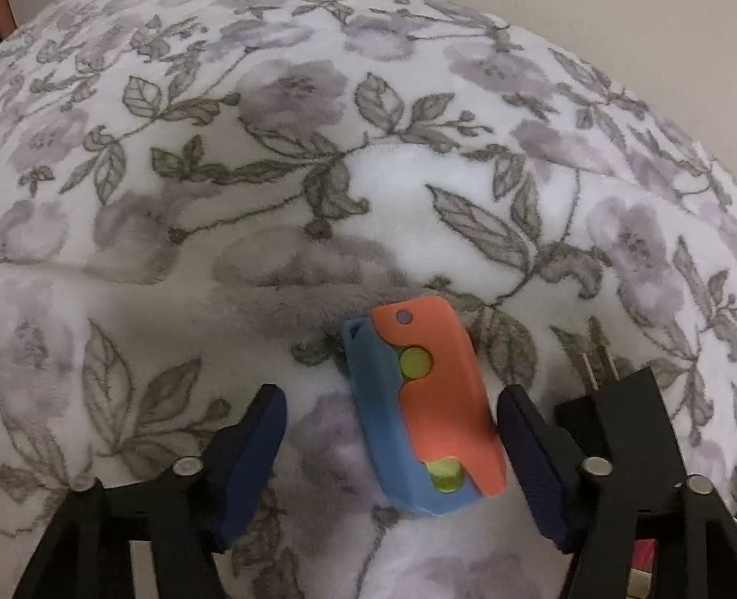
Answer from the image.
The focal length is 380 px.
Query: Say the depth of the floral blanket seen at (327, 144).
[A] 171 millimeters
[B] 343 millimeters
[C] 691 millimeters
Result: A
Query: From this vantage point, how far off is pixel (511, 361)?
[A] 33 millimeters
[B] 68 millimeters
[C] 139 millimeters
Result: C
Query: What is the distance between the camera and pixel (229, 261)?
[A] 70 millimeters
[B] 144 millimeters
[C] 100 millimeters
Result: B
Query: What's the distance to pixel (402, 452) from the camera position?
[A] 77 millimeters
[B] 108 millimeters
[C] 213 millimeters
[D] 152 millimeters
Result: B
Query: Work out how far pixel (174, 68) is from the camera's viewpoint.
[A] 104 millimeters
[B] 190 millimeters
Result: B
Query: closer one? pixel (301, 137) / pixel (346, 486)
[A] pixel (301, 137)
[B] pixel (346, 486)
Result: B
